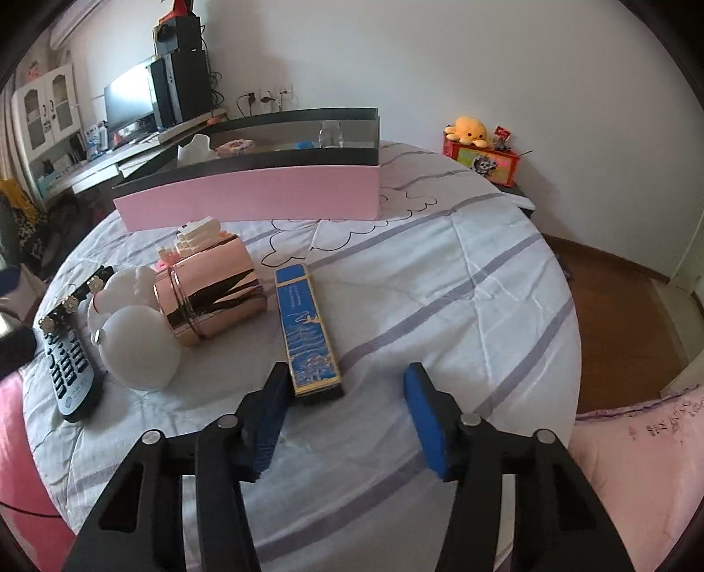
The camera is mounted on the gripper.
Question: What is the distance between the camera and pixel (423, 97)? Report lengths in inches.
Answer: 36.6

Question: distance from camera to pixel (558, 197)? Report lengths in inches.
Answer: 43.6

Question: Where along the depth axis is pixel (412, 381), counting from the camera? Report lengths in inches.
Answer: 4.0

